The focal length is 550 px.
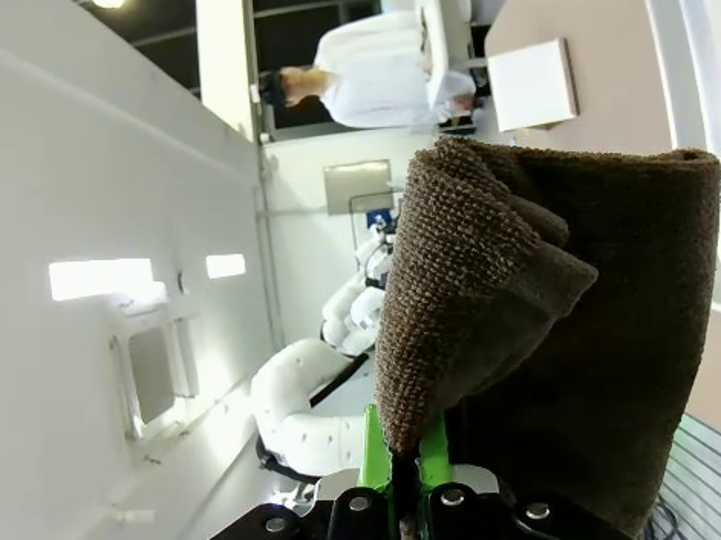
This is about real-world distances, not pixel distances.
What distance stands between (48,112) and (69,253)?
0.707m

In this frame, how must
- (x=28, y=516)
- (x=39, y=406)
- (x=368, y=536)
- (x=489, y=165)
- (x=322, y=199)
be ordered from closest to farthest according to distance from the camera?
(x=368, y=536)
(x=489, y=165)
(x=28, y=516)
(x=39, y=406)
(x=322, y=199)

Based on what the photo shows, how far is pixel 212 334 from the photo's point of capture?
4258mm

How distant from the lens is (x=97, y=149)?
2876mm

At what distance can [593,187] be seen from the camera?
0.123 meters

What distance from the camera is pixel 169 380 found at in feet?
11.055

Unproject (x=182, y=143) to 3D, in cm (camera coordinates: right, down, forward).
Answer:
(-141.1, -100.2, 420.5)

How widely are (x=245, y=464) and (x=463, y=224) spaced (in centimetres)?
468.0

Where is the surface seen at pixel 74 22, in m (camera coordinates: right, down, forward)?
(-1.606, -1.373, 2.618)

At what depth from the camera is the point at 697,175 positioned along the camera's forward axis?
12.0 cm

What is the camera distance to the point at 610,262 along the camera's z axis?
12.7 cm

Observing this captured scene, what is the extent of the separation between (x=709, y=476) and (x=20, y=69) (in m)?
2.849

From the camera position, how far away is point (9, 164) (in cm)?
205.6

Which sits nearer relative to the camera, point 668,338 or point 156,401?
point 668,338

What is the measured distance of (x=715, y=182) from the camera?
0.122 meters

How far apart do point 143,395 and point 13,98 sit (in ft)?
5.766

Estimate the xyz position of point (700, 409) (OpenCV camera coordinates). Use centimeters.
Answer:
(31.2, 12.9, 43.7)

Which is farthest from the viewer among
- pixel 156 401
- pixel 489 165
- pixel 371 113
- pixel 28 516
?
pixel 156 401

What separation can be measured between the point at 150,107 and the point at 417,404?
13.195 ft

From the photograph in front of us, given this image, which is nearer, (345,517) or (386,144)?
(345,517)

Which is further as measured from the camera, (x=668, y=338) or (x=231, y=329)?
(x=231, y=329)

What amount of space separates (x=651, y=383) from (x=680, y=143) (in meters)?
0.334

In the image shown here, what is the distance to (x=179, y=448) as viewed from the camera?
328.9cm
